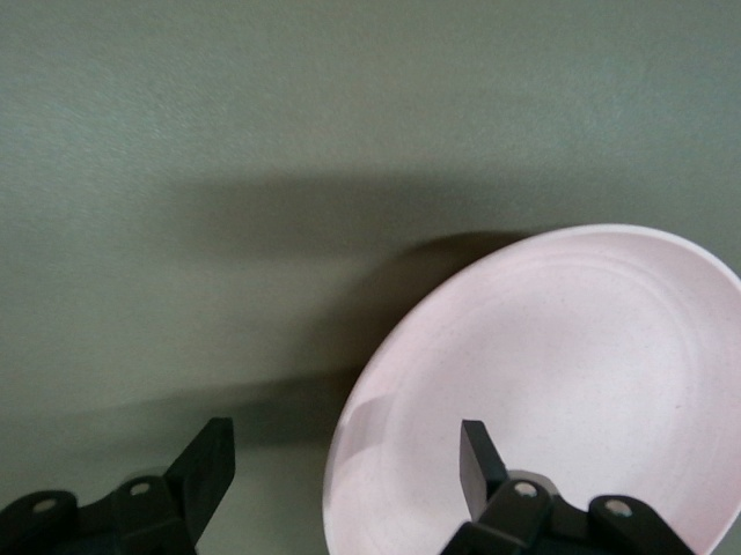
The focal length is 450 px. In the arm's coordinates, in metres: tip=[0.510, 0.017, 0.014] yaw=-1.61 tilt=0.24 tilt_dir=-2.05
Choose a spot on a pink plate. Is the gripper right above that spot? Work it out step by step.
Pink plate: at (587, 340)
Spot straight below the gripper: (345, 451)
Offset right in the image ~ 0.110 m
Offset up in the image ~ 0.027 m
Image right, in the arm's axes = (cos(yaw), sin(yaw)) = (cos(-1.61), sin(-1.61)) = (-0.039, -0.999)
Image up, in the arm's axes = (-sin(yaw), cos(yaw)) = (0.999, -0.039)
Move = offset right * image right + offset up * image up = 0.110 * (-0.039, -0.999) + 0.027 * (0.999, -0.039) = (0.023, -0.111) m
New position = tip + move = (0.510, 0.017) + (0.023, -0.111) = (0.533, -0.094) m
Length of the move = sqrt(0.023**2 + (-0.111)**2) = 0.113 m
Lined up (within 0.02 m)? 0.113 >= 0.02, so no
